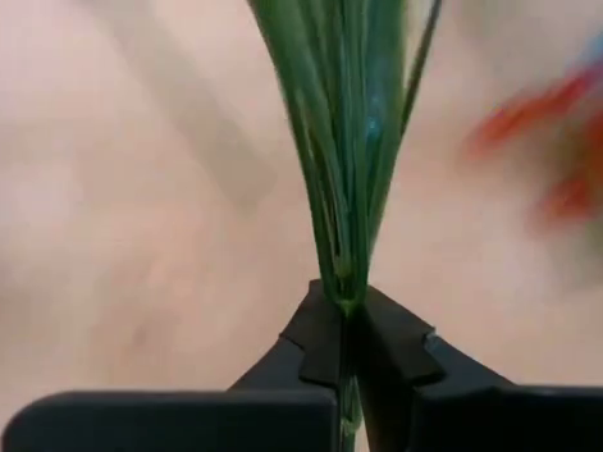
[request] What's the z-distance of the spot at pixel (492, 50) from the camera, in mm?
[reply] Looks like 281 mm.
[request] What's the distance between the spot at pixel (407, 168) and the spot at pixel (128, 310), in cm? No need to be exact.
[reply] Best guess: 18 cm.
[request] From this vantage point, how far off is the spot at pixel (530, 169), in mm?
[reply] Its depth is about 260 mm.
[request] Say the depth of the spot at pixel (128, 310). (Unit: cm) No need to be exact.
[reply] About 22 cm from the camera.
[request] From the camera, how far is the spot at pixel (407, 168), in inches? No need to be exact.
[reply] 10 in, roughly.
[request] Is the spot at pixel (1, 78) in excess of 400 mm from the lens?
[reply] no
